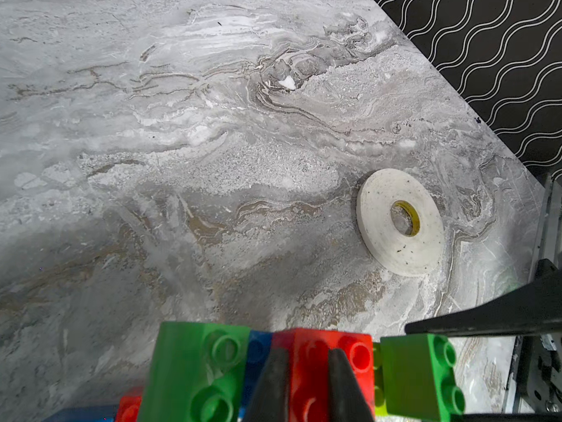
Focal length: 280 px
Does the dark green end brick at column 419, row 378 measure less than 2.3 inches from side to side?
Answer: Yes.
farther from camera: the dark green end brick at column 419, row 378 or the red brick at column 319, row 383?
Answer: The dark green end brick.
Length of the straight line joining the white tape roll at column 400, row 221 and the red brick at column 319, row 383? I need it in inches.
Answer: 10.2 inches.
